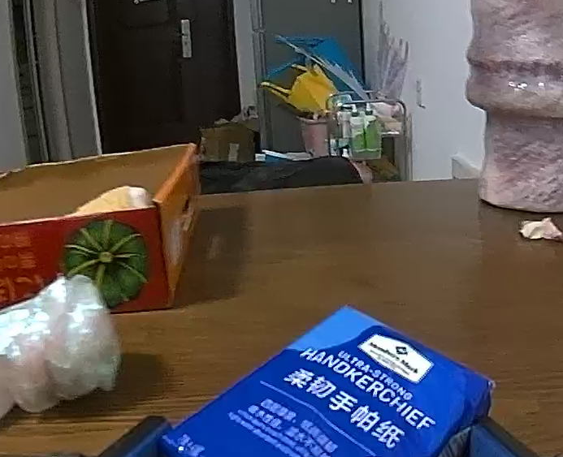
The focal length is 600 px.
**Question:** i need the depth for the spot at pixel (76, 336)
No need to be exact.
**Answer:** Approx. 10 inches

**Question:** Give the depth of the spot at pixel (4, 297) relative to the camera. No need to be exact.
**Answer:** Approx. 15 inches

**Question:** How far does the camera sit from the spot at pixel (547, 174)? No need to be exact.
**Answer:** Approx. 20 inches

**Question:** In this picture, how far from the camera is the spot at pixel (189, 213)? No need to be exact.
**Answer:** Approx. 20 inches

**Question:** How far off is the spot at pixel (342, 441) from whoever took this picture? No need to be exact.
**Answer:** Approx. 5 inches

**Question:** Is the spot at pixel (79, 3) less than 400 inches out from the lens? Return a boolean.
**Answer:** True

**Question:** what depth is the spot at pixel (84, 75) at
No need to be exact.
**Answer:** Approx. 174 inches

